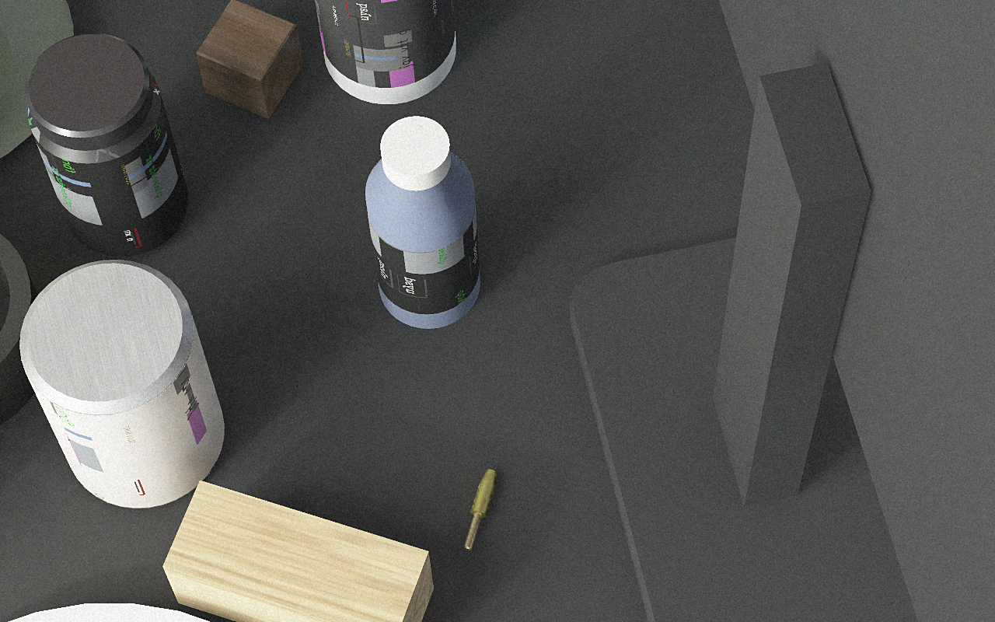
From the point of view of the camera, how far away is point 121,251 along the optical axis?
108.9cm

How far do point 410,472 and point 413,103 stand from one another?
0.20 metres

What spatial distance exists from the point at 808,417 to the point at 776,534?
88 mm

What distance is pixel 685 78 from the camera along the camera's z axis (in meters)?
1.14

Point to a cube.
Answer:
(250,58)

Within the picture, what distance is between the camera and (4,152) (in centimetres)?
110.7

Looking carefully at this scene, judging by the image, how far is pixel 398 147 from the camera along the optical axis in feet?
3.21

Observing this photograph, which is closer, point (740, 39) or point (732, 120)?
point (740, 39)

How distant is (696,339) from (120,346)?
27.4cm

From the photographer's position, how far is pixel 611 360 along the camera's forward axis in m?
1.06

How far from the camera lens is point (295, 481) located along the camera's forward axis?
1043 millimetres

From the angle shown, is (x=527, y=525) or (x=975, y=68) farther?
(x=527, y=525)

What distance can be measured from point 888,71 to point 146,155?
41.2cm

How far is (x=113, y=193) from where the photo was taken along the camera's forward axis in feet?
3.42

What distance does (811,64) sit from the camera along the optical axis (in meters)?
0.84

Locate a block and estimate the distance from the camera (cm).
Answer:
[291, 565], 97.5 cm

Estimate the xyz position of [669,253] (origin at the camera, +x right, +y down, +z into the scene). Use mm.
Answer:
(83, -27, 1083)

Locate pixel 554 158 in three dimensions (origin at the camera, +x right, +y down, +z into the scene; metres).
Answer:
(0.028, -0.076, 1.121)

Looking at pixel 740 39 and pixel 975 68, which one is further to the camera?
pixel 740 39
